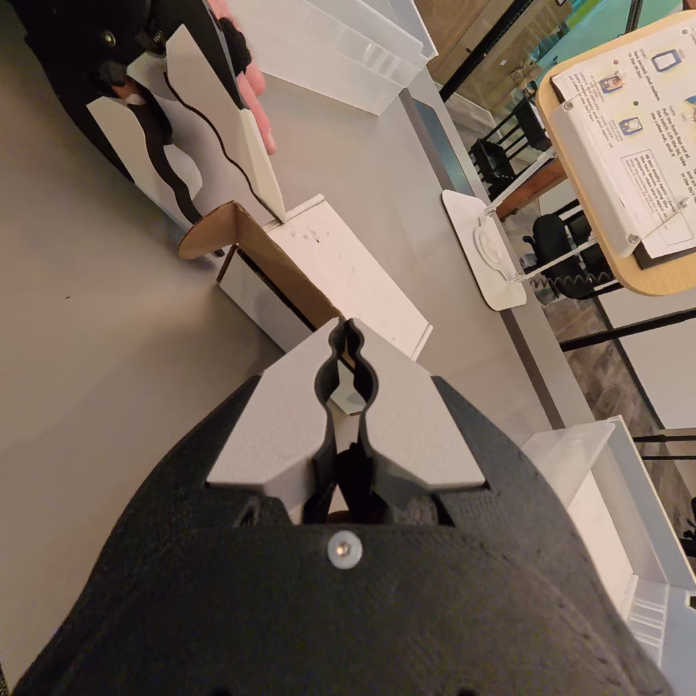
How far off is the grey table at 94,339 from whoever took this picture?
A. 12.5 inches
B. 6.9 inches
B

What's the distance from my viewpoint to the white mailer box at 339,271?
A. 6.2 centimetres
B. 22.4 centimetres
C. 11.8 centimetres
B

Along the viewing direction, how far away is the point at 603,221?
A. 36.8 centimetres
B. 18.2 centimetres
A

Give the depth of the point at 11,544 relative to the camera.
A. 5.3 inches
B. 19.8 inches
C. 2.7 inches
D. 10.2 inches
A

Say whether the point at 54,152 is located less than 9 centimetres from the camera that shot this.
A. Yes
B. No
B

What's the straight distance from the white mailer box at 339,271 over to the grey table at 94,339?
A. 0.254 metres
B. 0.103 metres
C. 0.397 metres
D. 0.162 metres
D

